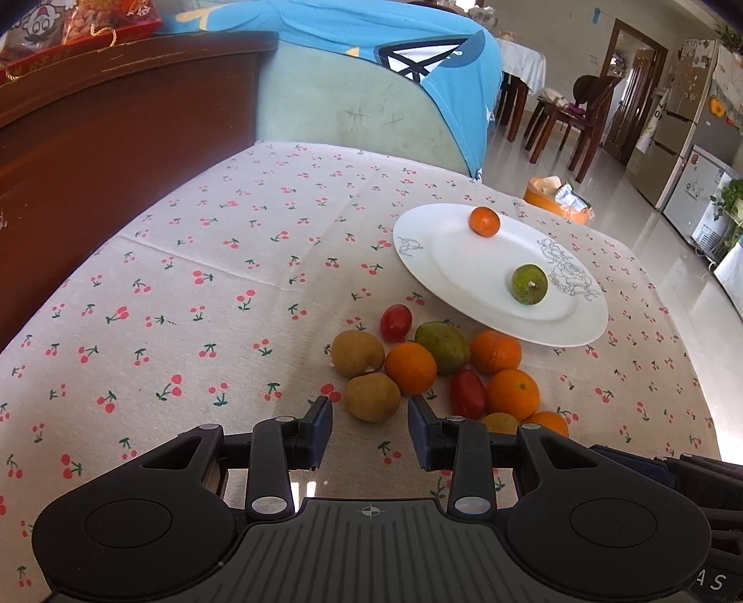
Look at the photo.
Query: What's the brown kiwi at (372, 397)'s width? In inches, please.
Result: Maybe 1.1 in.
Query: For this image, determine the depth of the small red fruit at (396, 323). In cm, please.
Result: Close to 21.4 cm.
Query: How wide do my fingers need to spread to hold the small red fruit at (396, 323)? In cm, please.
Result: Approximately 2.0 cm.
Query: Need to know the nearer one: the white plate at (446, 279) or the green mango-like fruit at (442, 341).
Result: Closer: the green mango-like fruit
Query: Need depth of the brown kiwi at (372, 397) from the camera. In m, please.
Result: Close to 0.168 m.
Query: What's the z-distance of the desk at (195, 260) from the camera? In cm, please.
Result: It's about 24.0 cm away.
